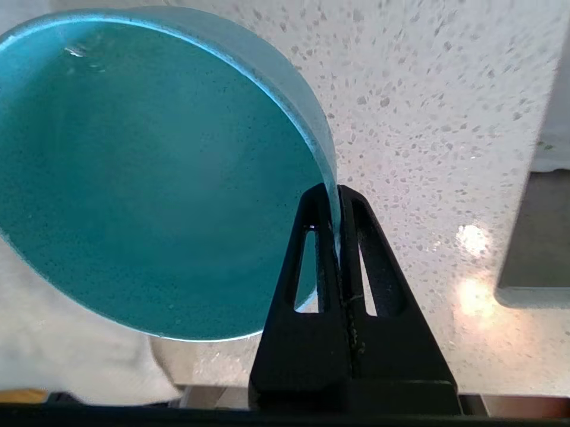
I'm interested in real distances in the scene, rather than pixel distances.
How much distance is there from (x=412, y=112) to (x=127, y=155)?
0.152 metres

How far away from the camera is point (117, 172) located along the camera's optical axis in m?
0.161

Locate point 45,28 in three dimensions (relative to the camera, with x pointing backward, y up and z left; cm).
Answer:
(-10.3, 4.9, 6.4)

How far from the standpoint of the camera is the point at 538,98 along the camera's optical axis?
0.205m

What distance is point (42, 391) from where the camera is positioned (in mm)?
378

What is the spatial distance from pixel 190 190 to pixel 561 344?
30.6cm

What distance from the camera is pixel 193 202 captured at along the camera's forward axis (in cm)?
17.2

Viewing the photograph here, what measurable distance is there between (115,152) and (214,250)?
2.27 inches

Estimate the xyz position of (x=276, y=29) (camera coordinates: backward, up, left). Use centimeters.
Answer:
(-20.0, 9.6, 0.4)

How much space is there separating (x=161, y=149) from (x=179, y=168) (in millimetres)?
11

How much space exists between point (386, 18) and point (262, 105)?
9.8cm

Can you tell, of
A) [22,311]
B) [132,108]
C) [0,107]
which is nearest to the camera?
[0,107]

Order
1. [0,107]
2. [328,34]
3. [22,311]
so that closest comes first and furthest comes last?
[0,107]
[328,34]
[22,311]

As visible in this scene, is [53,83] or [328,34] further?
[328,34]

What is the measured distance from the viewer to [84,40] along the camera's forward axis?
12.2 cm

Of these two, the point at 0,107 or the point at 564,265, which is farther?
the point at 564,265

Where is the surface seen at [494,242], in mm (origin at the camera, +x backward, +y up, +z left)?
(-254, -20, -143)

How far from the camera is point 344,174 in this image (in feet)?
0.782

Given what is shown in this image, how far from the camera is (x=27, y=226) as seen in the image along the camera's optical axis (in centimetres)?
14.1

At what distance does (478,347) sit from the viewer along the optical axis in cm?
30.1

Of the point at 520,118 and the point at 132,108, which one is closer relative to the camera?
the point at 132,108

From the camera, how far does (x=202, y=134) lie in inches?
6.19

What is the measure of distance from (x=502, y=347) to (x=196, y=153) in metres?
0.283
